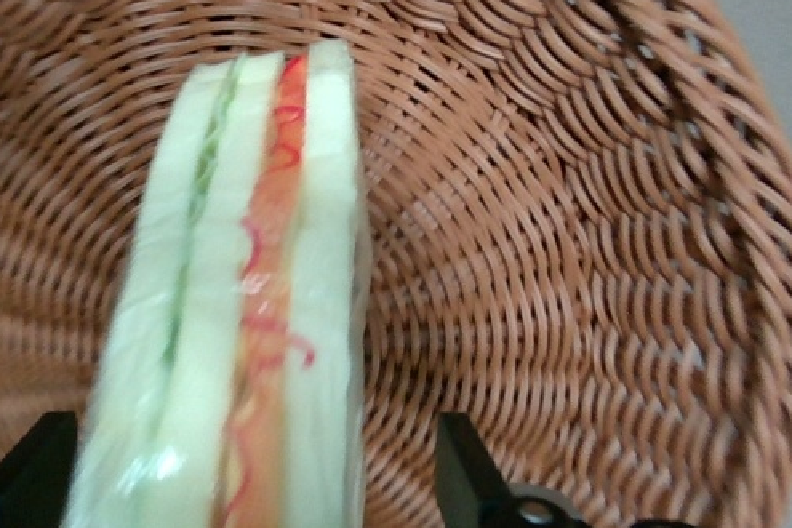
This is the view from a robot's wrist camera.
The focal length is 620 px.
Robot, how far are your fingertips from the sandwich near x=248, y=314 in centimetres? Digits only.
5.5
